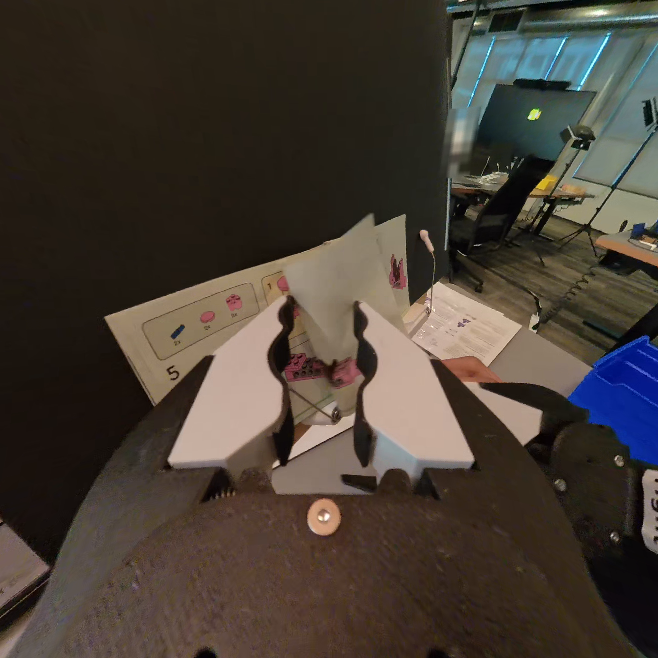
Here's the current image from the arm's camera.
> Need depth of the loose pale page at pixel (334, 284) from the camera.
149 mm.
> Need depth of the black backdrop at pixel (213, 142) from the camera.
116 mm.
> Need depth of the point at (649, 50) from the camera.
4361 mm.
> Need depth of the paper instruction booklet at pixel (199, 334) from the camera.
125 mm.
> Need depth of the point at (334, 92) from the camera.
166 mm.
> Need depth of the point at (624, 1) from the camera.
3947 mm.
